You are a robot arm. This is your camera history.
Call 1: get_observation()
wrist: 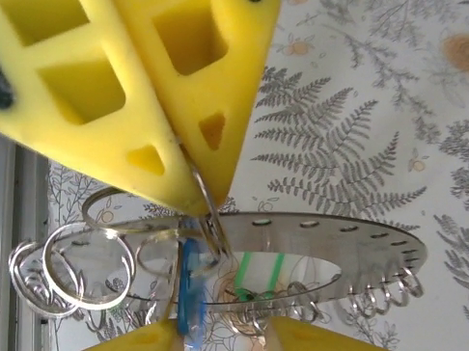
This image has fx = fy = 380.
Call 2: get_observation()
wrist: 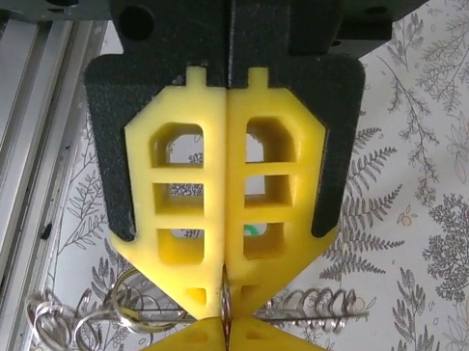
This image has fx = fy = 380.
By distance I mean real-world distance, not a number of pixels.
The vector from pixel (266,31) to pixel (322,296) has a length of 22 cm.
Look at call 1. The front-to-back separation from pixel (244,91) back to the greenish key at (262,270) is 15 cm.
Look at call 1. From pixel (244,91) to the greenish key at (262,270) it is 17 cm.
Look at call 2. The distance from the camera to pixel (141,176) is 8 cm.
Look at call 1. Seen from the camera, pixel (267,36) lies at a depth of 6 cm.
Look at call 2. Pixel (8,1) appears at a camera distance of 8 cm.
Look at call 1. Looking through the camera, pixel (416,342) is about 20 cm away.
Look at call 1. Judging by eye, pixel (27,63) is 5 cm from the camera.
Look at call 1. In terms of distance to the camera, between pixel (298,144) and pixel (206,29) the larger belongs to pixel (298,144).
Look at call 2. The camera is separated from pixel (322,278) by 25 cm.
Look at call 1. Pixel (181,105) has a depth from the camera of 6 cm.
